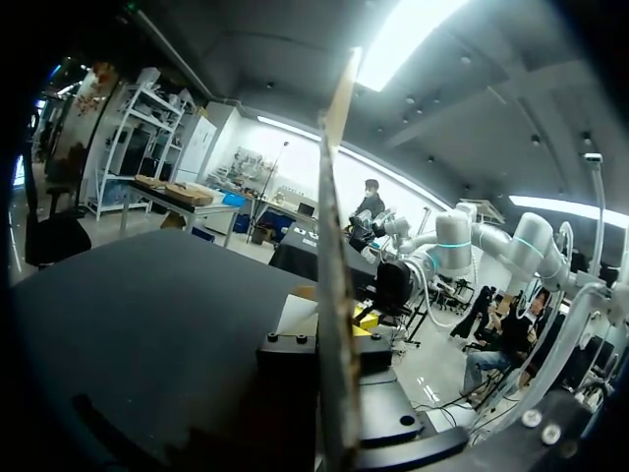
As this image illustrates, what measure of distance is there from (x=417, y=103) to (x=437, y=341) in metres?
3.65

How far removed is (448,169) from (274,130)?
4.30 meters

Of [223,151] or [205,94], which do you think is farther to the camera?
[223,151]

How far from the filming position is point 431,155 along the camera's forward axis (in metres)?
3.98

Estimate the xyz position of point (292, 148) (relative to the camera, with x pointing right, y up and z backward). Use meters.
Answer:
(-0.725, 2.190, -4.417)

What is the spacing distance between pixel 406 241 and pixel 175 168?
3.65 m

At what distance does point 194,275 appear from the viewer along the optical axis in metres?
0.42

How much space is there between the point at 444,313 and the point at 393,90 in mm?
4555

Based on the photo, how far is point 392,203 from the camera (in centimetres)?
495.6

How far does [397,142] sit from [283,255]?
3.64 metres

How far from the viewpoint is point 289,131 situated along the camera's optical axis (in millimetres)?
4281

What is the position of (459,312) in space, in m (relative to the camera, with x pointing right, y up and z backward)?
(3.559, -1.807, -4.360)

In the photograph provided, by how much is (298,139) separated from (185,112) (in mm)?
2658

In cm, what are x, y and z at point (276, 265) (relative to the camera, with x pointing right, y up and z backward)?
(-26.5, -12.8, -114.4)

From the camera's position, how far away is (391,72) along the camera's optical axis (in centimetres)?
140.0

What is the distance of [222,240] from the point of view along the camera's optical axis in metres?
3.11

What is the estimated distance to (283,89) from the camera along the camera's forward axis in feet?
11.49

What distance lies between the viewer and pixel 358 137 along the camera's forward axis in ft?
13.33

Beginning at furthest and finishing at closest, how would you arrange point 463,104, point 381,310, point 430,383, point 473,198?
1. point 473,198
2. point 463,104
3. point 430,383
4. point 381,310

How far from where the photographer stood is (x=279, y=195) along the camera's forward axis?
4530 mm

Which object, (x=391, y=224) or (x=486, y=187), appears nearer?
(x=391, y=224)

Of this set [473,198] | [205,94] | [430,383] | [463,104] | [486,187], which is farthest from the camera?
[473,198]

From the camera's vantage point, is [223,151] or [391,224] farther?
[223,151]
